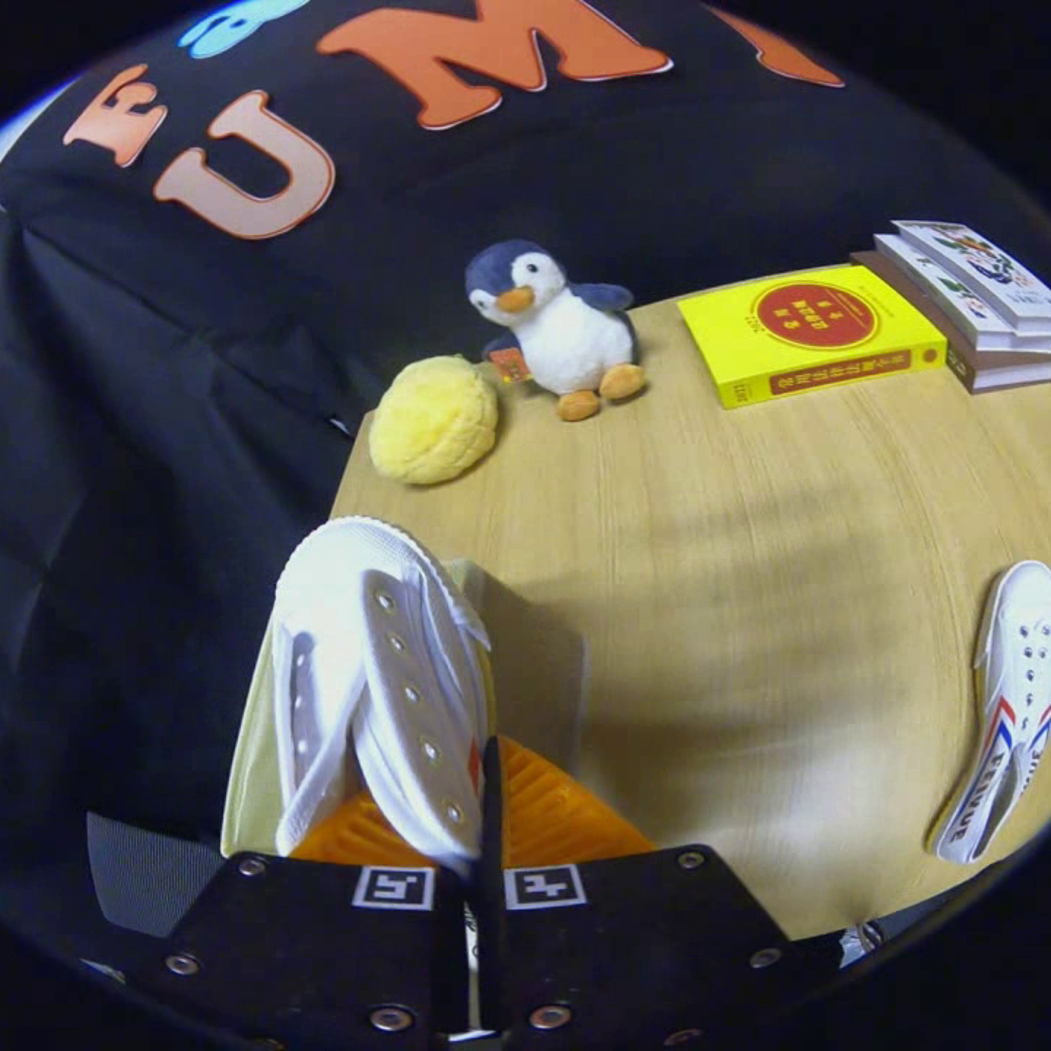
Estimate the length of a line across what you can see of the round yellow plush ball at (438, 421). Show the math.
True size ~ 14.5 cm
Opposite edges: (370, 421), (499, 421)
Size in the image = 499 - 370 = 129 px
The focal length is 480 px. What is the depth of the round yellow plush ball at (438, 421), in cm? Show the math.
Depth = focal length * true size / size in the image = 480 * 14.5 / 129 = 54.0 cm
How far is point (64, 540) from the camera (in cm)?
62.5
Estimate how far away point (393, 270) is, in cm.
64.4
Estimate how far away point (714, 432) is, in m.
0.389
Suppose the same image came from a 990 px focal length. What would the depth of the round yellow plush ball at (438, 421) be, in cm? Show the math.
Depth = focal length * true size / size in the image = 990 * 14.5 / 129 = 111.3 cm
